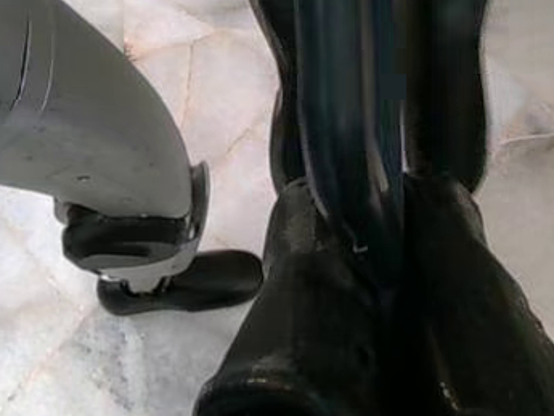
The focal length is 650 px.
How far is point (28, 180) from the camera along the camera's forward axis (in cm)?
32.4

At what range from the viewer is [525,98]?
872 millimetres

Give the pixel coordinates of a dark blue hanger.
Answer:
(328, 32)

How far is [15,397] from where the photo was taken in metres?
0.76

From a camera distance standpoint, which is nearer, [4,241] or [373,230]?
[373,230]

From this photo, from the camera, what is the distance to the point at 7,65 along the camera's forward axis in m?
0.26

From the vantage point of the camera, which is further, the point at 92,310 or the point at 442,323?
the point at 92,310

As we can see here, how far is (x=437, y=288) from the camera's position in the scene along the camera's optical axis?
6.5 centimetres

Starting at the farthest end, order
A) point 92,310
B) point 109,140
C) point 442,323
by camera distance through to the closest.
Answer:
point 92,310 > point 109,140 > point 442,323

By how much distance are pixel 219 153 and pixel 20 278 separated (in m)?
0.28

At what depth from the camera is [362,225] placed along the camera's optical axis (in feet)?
0.22

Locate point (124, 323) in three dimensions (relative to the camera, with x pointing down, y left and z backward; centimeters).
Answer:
(13.5, 17.7, -78.5)

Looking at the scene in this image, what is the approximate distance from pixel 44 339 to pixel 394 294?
782 millimetres

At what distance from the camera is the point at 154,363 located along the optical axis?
2.513ft

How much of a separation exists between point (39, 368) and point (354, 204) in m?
0.78

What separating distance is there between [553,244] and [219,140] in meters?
0.45

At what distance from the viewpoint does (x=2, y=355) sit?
0.78 metres

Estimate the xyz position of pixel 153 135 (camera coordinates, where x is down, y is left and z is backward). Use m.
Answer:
(-0.041, 0.069, -0.369)
